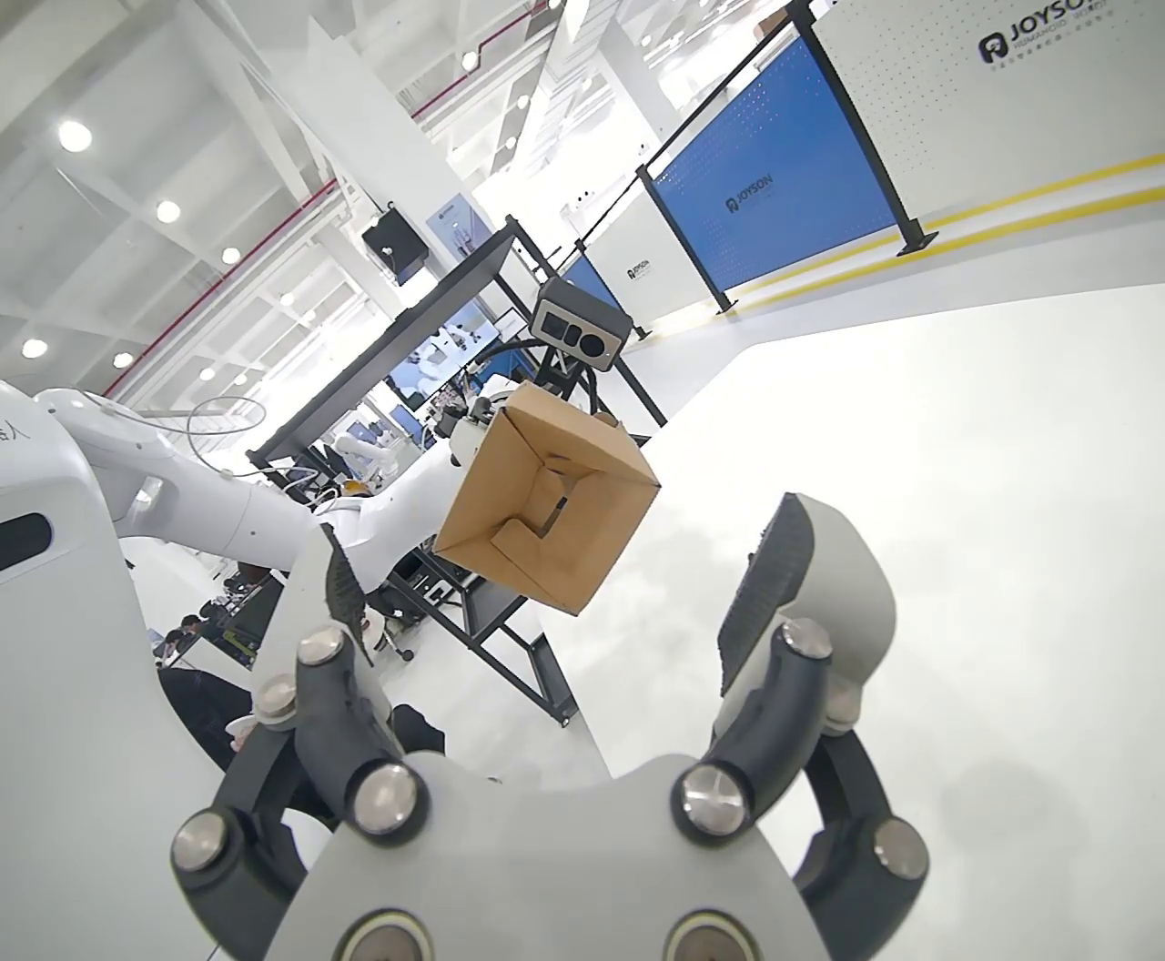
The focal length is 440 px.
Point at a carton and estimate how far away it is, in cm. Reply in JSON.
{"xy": [556, 491], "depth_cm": 22.7}
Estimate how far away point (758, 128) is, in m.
2.400
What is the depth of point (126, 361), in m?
3.809
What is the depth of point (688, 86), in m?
4.063
